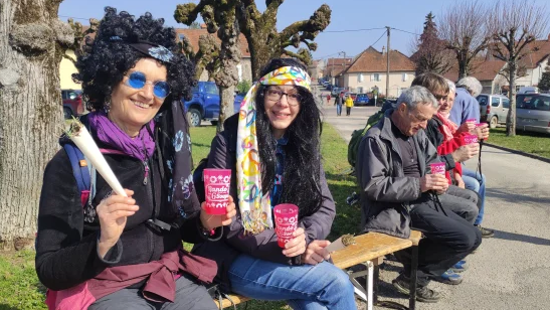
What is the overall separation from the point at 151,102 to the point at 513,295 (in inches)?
135

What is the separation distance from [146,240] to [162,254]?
126mm

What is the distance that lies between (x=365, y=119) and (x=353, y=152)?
21.8m

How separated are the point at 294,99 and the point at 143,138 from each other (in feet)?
3.10

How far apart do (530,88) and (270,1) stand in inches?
1395

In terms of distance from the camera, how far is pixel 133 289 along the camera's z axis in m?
1.94

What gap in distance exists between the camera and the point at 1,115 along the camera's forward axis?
12.4ft

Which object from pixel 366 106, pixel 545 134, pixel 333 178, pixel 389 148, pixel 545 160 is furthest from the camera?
pixel 366 106

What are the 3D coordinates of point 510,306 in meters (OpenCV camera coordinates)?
(1.88, 1.21, 3.55)

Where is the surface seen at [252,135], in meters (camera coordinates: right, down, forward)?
(-0.12, -0.11, 2.48)

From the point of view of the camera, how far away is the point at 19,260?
3796 mm

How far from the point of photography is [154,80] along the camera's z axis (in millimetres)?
2016

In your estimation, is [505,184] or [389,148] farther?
[505,184]

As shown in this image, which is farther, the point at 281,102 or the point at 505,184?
the point at 505,184

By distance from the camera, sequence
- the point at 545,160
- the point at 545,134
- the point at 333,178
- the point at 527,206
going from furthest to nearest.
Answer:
the point at 545,134 > the point at 545,160 > the point at 333,178 > the point at 527,206

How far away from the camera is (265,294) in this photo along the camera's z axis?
2.34 meters

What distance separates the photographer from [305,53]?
13491mm

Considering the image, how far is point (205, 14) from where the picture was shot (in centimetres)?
932

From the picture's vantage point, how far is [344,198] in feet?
20.9

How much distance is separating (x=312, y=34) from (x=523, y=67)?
2850 centimetres

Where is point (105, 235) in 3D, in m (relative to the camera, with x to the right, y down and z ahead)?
(-0.61, 0.29, 1.58)

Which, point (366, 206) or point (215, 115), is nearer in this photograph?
point (366, 206)

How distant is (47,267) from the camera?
166 cm
